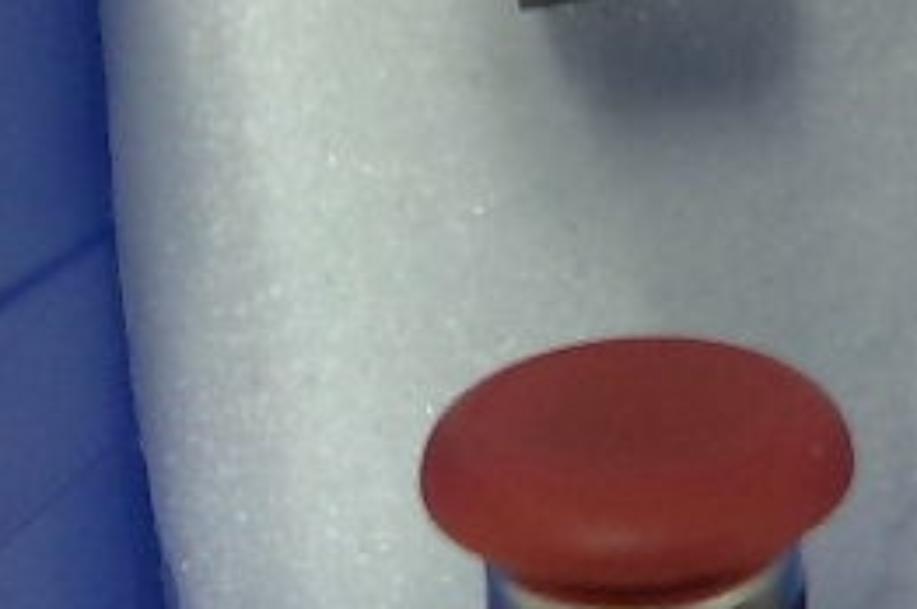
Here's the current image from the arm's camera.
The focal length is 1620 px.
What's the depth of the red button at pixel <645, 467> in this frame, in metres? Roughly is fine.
0.14 metres.
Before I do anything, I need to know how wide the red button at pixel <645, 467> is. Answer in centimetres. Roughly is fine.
4 centimetres.
